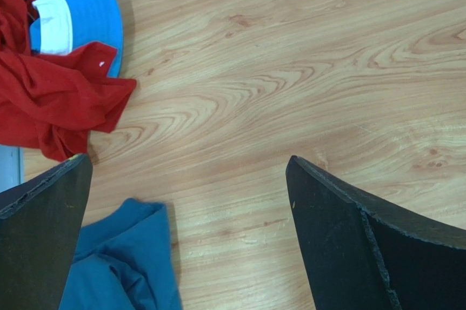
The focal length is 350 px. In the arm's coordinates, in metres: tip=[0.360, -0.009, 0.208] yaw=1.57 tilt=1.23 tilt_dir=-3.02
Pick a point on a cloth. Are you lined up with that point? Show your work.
Cloth: pixel (40, 98)
Where the gripper would land, going straight down: (256, 207)
Gap right in the image ≈ -0.198 m
Gap up in the image ≈ 0.103 m
Image right, in the arm's axes = (cos(yaw), sin(yaw)) = (cos(1.57), sin(1.57)) = (0.001, 1.000)
Image up, in the arm's axes = (-sin(yaw), cos(yaw)) = (-1.000, 0.001)
Move = gap right * image right + gap up * image up = -0.198 * (0.001, 1.000) + 0.103 * (-1.000, 0.001) = (-0.103, -0.198) m
New position = tip + move = (0.360, -0.009) + (-0.103, -0.198) = (0.257, -0.207) m
Distance to move = sqrt((-0.103)^2 + (-0.198)^2) = 0.223 m
Lined up (within 0.02 m)? 0.223 >= 0.02, so no
